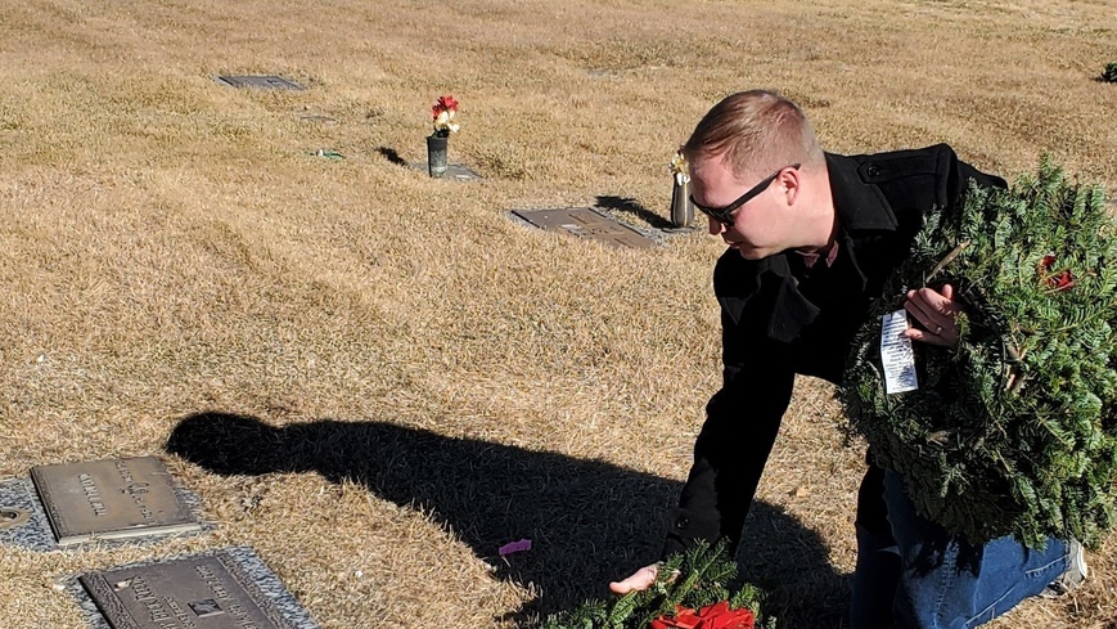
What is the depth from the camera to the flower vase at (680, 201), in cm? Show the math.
Opposite edges: (681, 178), (681, 230)
Actual size across the view: about 27.0 cm
Size in the image = 230 - 178 = 52 px
Focal length: about 1670 px
Distance from the camera = focal length * actual size / size in the image = 1670 * 27.0 / 52 = 867.1 cm
